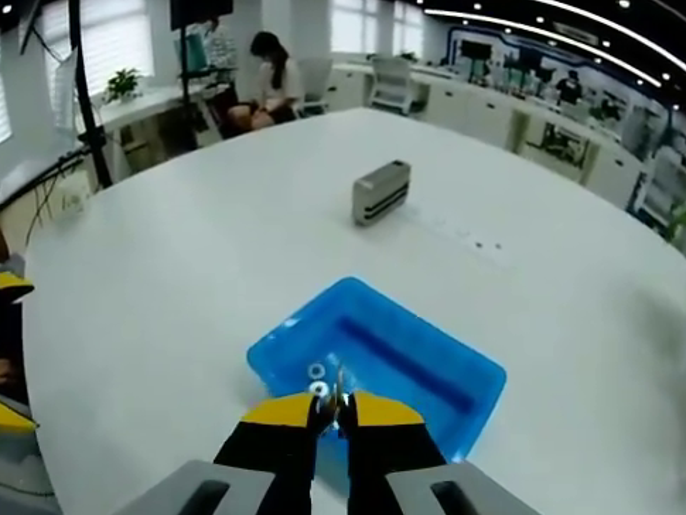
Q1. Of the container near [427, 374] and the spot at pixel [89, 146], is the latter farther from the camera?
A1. yes

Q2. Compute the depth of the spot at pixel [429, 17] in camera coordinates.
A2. The camera is 4.706 m from the spot at pixel [429, 17].

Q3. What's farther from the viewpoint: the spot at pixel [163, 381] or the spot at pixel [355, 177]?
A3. The more distant is the spot at pixel [355, 177].

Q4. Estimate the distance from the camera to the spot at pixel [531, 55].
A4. About 3.366 m from the camera.

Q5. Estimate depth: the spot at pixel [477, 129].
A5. Approximately 2.145 m.

